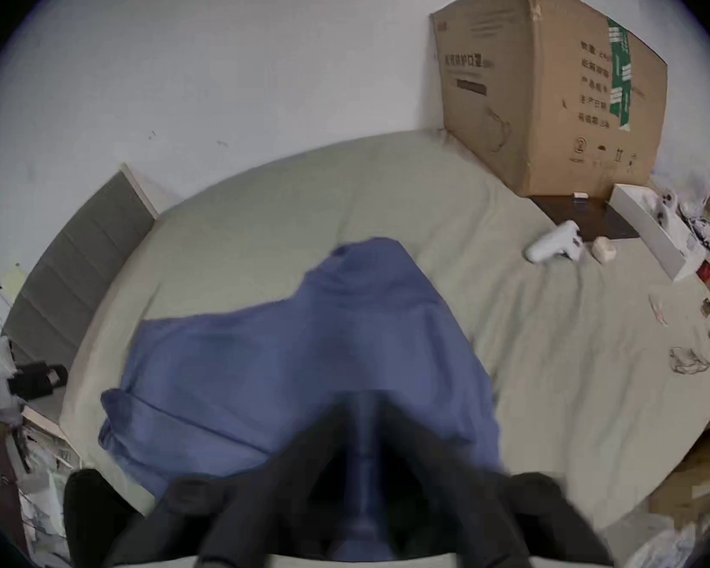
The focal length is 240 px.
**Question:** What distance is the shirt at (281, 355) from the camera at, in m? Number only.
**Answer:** 0.302

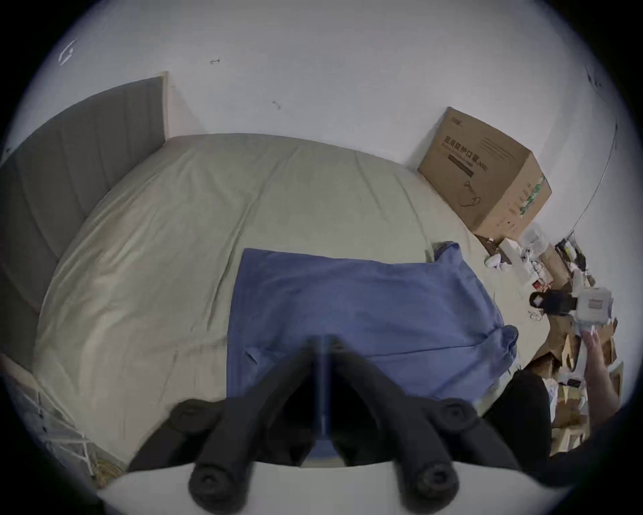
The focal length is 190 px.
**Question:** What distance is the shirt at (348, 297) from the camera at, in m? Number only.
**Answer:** 0.321

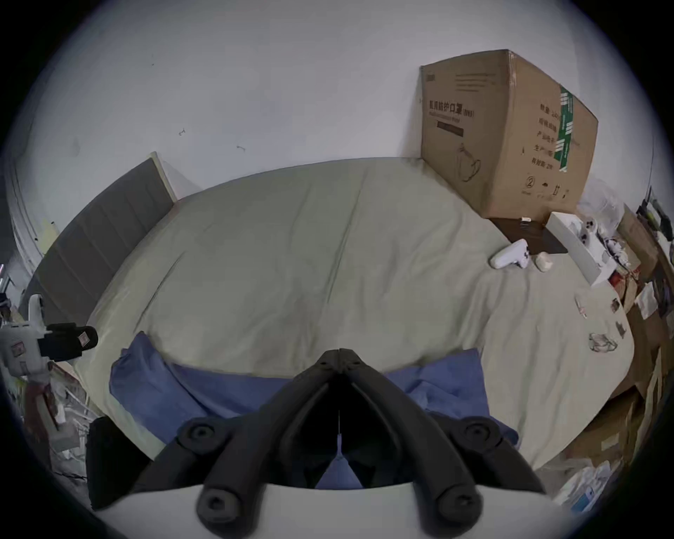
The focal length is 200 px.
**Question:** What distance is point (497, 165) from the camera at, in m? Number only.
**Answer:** 0.358

